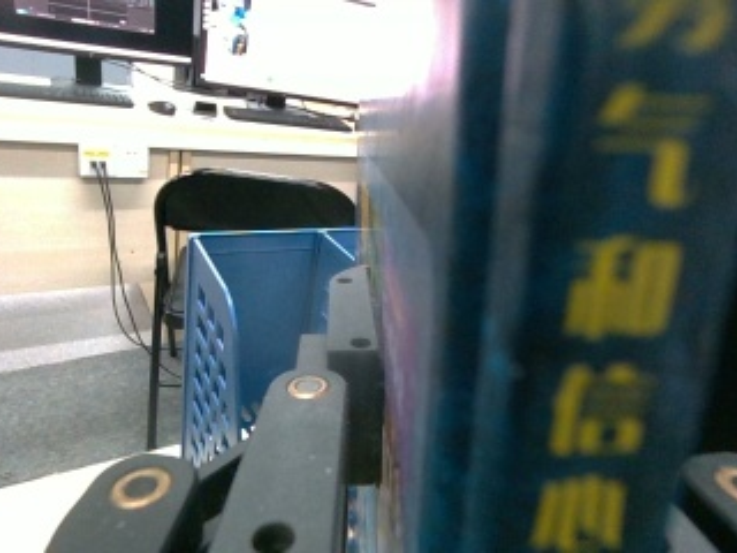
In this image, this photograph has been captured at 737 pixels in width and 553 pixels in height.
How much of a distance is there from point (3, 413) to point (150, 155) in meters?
0.801

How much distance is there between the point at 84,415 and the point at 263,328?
4.212ft

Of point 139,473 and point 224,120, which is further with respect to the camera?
point 224,120

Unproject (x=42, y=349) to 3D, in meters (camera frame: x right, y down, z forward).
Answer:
(-1.039, 0.232, 1.526)

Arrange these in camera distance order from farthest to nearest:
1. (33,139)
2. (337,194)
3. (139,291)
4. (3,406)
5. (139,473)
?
(139,291) → (3,406) → (33,139) → (337,194) → (139,473)

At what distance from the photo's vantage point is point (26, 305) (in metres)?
1.692

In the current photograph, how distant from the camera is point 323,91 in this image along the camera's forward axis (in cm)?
177.3

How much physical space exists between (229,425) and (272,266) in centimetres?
10.7

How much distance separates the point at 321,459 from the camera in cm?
6.5

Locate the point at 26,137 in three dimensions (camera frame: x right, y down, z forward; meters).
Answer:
(-0.839, -0.342, 1.170)

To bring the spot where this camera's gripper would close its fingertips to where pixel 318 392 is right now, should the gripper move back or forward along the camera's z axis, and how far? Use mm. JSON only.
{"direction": "back", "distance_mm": 33}

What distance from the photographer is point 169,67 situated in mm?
1671

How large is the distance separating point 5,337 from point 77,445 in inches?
22.16

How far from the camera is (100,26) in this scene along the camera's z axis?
1.430 m

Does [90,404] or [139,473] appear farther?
[90,404]

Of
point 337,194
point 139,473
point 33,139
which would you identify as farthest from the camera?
point 33,139

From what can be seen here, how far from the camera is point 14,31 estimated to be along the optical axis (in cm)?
134.6

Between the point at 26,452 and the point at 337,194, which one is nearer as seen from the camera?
the point at 337,194

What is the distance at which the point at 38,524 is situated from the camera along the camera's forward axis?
382 millimetres

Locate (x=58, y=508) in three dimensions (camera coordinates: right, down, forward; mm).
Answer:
(-257, 192, 397)

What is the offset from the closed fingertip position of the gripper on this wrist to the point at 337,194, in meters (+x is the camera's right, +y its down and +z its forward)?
(-0.071, -0.179, 0.939)

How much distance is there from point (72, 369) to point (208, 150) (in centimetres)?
79.0

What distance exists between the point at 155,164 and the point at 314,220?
0.597m

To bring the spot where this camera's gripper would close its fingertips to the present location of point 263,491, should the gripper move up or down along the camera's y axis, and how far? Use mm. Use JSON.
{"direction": "down", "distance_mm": 19}

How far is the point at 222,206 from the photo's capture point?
1.018 metres

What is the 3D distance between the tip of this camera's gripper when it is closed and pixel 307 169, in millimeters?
1621

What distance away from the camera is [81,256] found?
1.382 metres
